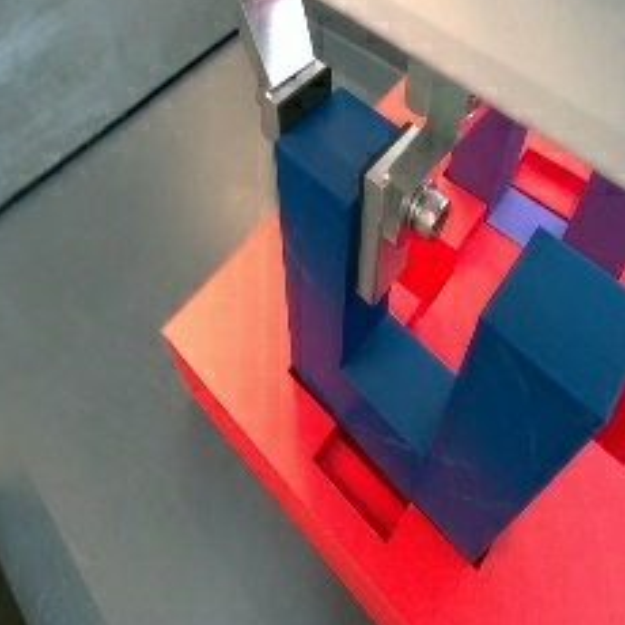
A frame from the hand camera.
true length of the blue block at (550, 360) (m):
0.094
